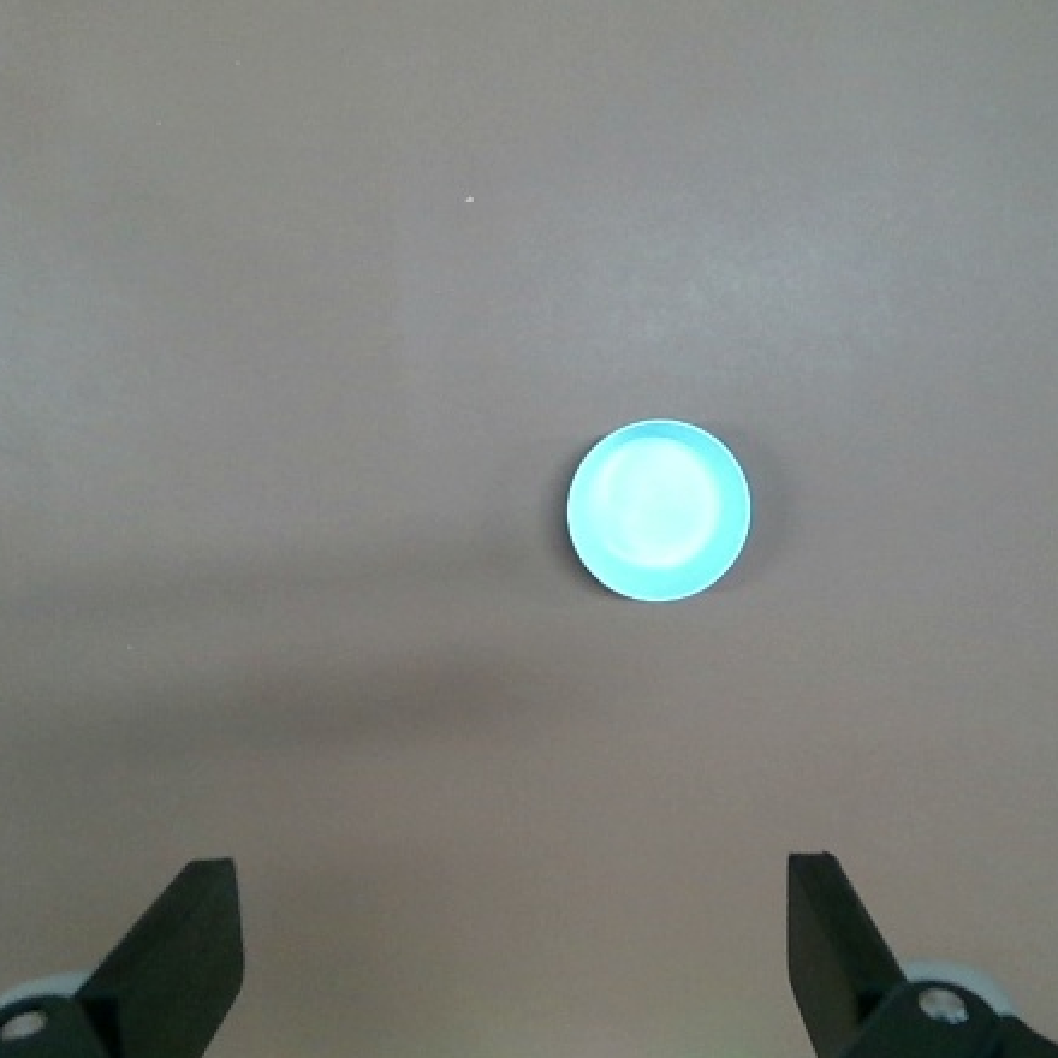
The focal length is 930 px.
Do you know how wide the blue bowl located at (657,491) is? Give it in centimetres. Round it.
12 centimetres
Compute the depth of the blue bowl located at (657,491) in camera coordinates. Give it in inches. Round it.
25 inches
